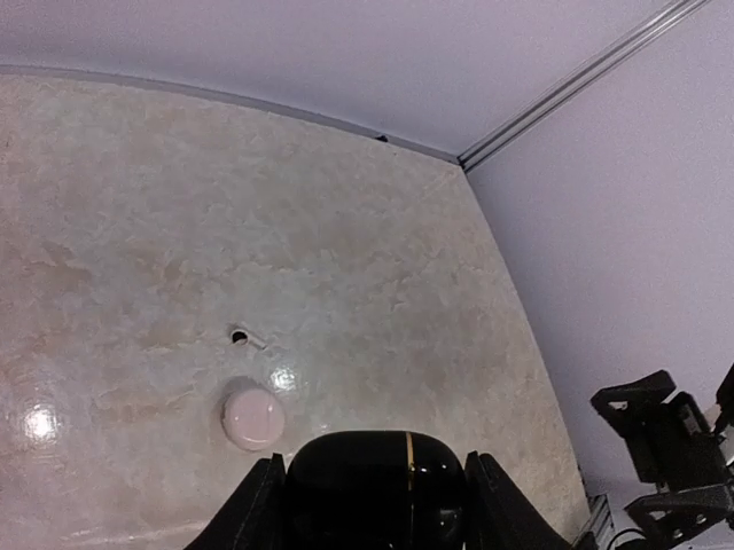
Q1. Camera-to-spot at pixel (424, 60) range?
A. 72.6cm B. 51.4cm
A1. B

Q2. Camera-to-spot at pixel (553, 212) range?
A. 98.8cm B. 34.2cm C. 48.7cm D. 69.4cm
A2. D

Q3. Camera-to-spot at pixel (525, 353) range?
A. 122.8cm B. 245.5cm C. 61.4cm
A3. C

Q4. Camera-to-spot at pixel (346, 48) range?
A. 70.5cm B. 45.8cm
A4. B

Q5. Camera-to-spot at pixel (259, 167) range?
A. 20.6cm B. 41.7cm C. 10.2cm D. 84.4cm
A5. B

Q6. Camera-to-spot at pixel (119, 285) range?
A. 27.0cm B. 14.6cm C. 4.2cm D. 7.8cm
A6. A

Q7. Quick one: depth of the spot at pixel (374, 411)?
A. 7.6cm B. 13.0cm C. 37.7cm D. 22.1cm
A7. C

Q8. distance between the spot at pixel (259, 167) and the spot at pixel (346, 48)?
A. 28.8cm B. 19.7cm
A8. B

